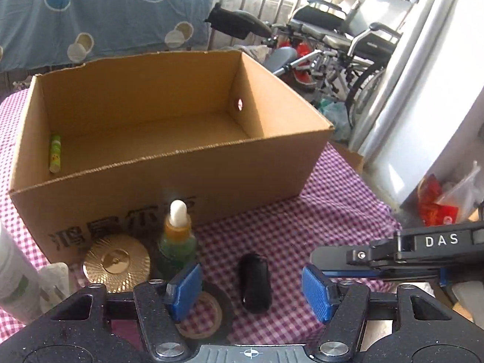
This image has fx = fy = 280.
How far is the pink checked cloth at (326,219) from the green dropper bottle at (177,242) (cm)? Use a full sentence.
In the real scene, the pink checked cloth at (326,219) and the green dropper bottle at (177,242) are separated by 19.5 cm, point to point.

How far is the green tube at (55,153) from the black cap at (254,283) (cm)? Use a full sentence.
In the real scene, the green tube at (55,153) and the black cap at (254,283) are separated by 27.3 cm, point to point.

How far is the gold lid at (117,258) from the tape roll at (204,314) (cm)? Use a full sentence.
In the real scene, the gold lid at (117,258) and the tape roll at (204,314) are separated by 8.1 cm, point to point.

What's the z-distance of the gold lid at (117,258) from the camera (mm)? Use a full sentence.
The estimated depth of the gold lid at (117,258) from the camera is 186 mm.

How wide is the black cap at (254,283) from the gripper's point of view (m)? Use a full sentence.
From the image, the width of the black cap at (254,283) is estimated at 0.029 m.

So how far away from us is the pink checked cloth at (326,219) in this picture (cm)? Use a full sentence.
The pink checked cloth at (326,219) appears at a camera distance of 32.3 cm.

